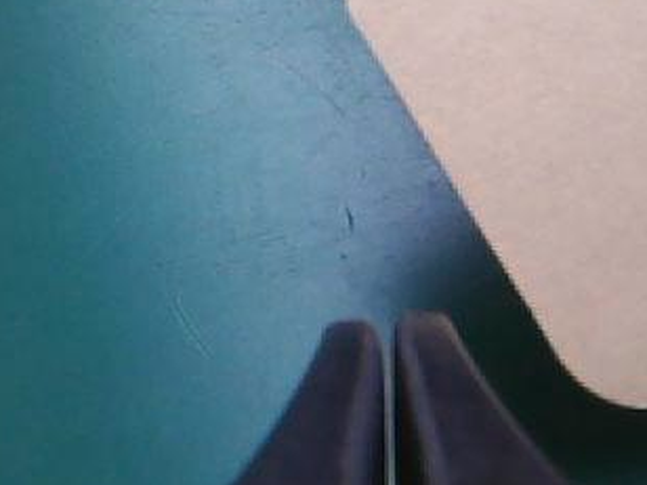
d(the point at column 458, row 28, the point at column 578, row 423) (millimeters) = 112
distance from camera to the point at column 393, row 280 (millimeters) = 291
camera-nearest of the point at column 458, row 28 and the point at column 578, row 423 = point at column 458, row 28
